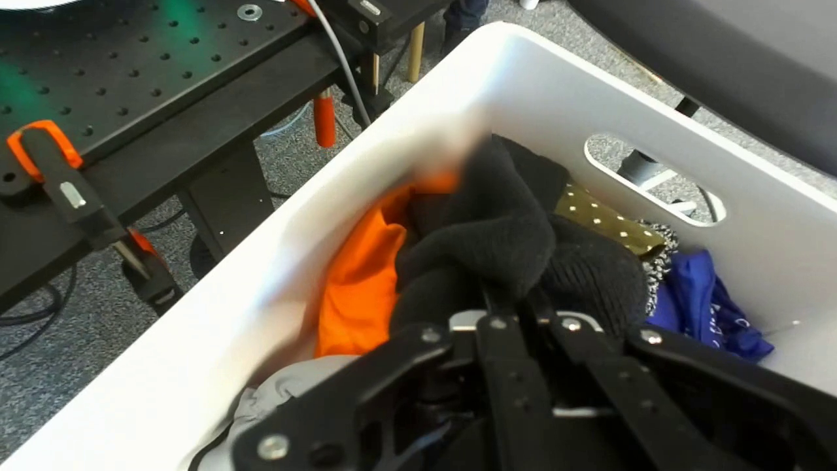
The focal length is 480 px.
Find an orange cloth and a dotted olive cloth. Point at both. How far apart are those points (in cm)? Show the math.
Orange cloth: at (359, 281), depth ~ 31.5 cm
Dotted olive cloth: at (601, 219), depth ~ 31.3 cm
Gap across the image ~ 16.3 cm
Depth gap = 31.5 - 31.3 = 0.2 cm
Total distance = sqrt(gap across the image**2 + depth gap**2) = sqrt(16.3**2 + 0.2**2) = 16.3 cm
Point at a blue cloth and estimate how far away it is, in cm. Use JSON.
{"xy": [697, 295], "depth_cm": 32.4}
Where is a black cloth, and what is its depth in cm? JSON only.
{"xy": [484, 248], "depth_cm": 15.4}
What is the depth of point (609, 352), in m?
0.11
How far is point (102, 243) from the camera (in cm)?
26.9
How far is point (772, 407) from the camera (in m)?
0.10
